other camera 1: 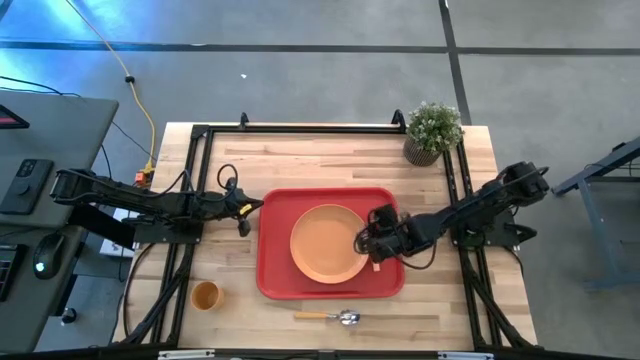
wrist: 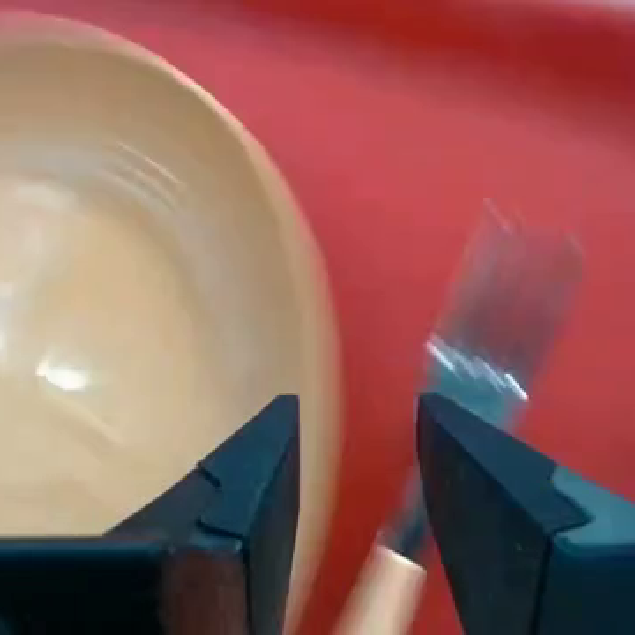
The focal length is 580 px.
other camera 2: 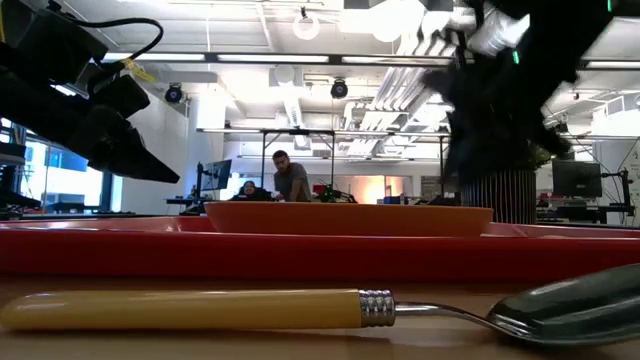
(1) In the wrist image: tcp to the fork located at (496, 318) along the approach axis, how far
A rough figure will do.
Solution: It's 6 centimetres.
